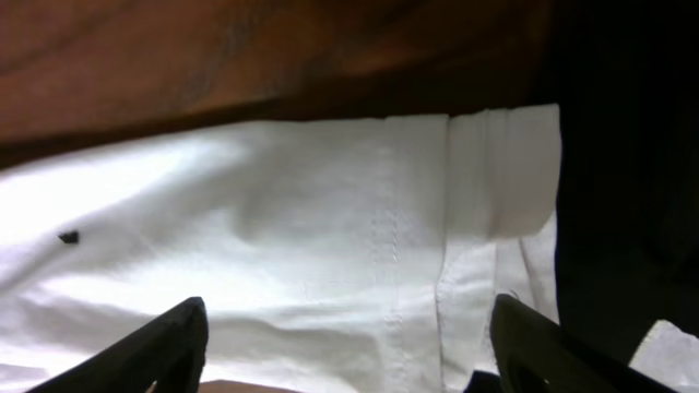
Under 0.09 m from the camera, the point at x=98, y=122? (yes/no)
no
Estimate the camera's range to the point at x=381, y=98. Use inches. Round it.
5 in.
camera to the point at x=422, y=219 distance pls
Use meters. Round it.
Roughly 0.13 m.
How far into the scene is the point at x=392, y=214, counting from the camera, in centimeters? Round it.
Somewhere near 13 cm.
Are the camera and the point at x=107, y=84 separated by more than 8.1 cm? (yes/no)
yes
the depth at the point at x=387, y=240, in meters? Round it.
The depth is 0.13 m.
